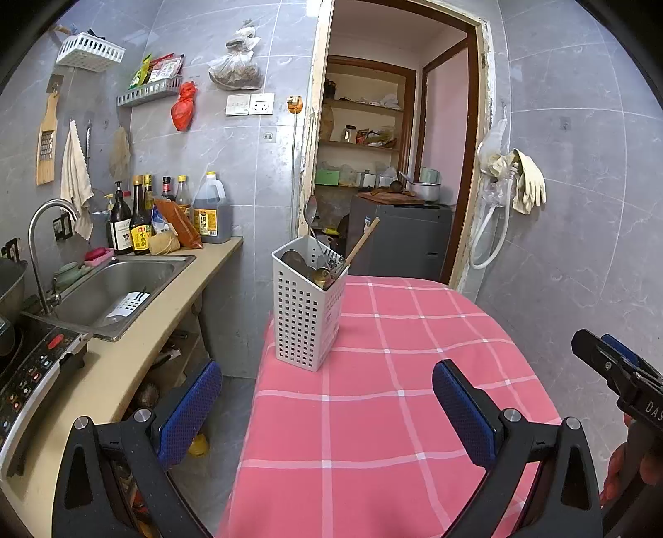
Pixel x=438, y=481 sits 18.9cm from the camera.
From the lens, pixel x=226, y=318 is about 105.9cm away.
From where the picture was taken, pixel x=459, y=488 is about 17.9cm away.
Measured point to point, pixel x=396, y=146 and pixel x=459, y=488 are 232.5cm apart.
